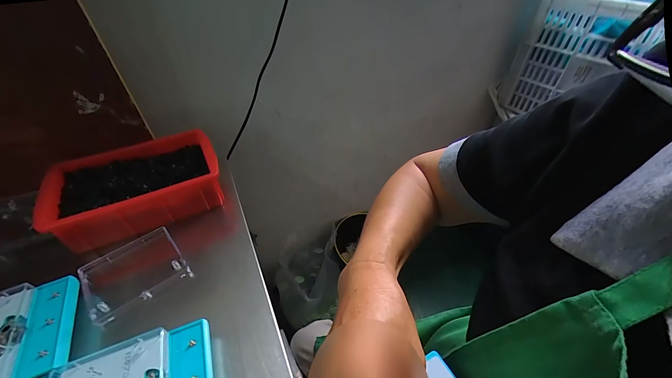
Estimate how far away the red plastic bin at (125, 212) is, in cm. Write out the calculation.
Opposite edges: (32, 217), (219, 170)
Real size ~ 26.7 cm
Apparent size = sqrt((219 - 32)**2 + (217 - 170)**2) = 193 px
Focal length ~ 290 px
Depth = focal length * real size / apparent size = 290 * 26.7 / 193 = 40.1 cm
